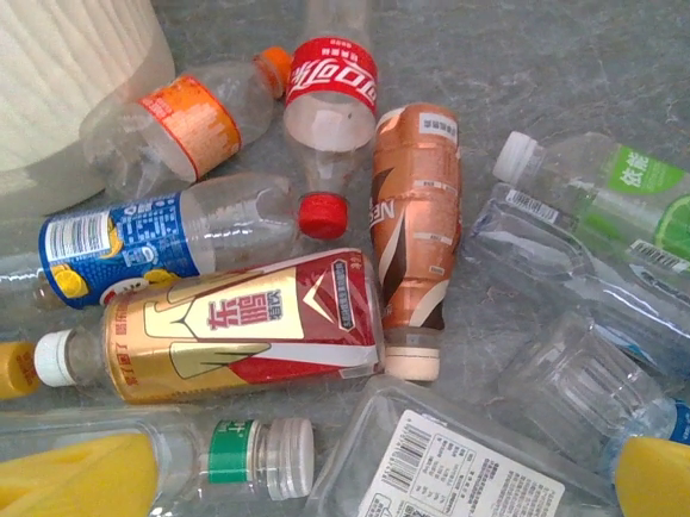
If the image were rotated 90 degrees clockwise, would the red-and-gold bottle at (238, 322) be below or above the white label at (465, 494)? above
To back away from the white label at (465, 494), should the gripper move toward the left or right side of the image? left
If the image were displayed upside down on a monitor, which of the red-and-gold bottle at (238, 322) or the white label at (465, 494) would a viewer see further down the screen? the red-and-gold bottle
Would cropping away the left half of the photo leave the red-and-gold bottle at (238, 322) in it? no
